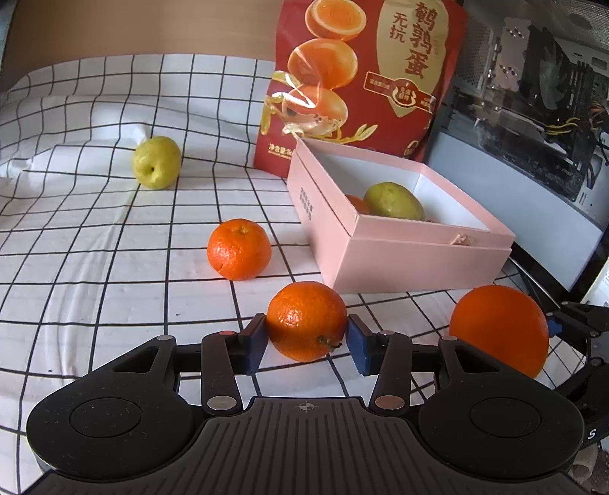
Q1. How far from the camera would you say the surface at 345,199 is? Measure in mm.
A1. 195mm

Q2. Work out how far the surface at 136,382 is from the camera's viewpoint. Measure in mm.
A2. 61mm

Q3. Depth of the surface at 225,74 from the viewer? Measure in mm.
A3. 347mm

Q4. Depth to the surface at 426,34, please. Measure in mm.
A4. 286mm

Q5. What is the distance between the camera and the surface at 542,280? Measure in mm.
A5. 248mm

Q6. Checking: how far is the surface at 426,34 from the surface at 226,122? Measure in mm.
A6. 322mm

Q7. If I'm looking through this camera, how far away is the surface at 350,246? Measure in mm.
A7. 187mm

